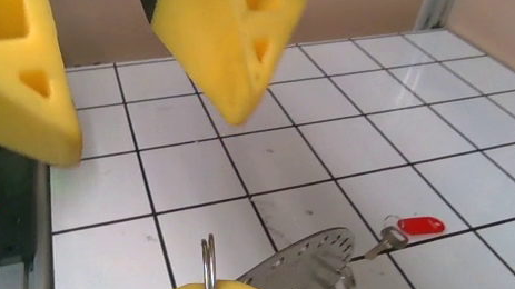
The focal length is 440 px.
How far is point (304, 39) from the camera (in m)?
0.814
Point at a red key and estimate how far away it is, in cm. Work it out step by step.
Position in the image: (410, 225)
Endpoints: (398, 226), (444, 226)
Size in pixels = 444 - 398 = 46 px
Real size ~ 4.6 cm
Depth = focal length * real size / size in pixels = 440 * 4.6 / 46 = 44.0 cm
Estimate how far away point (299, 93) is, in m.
0.612
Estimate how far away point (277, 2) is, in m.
0.110
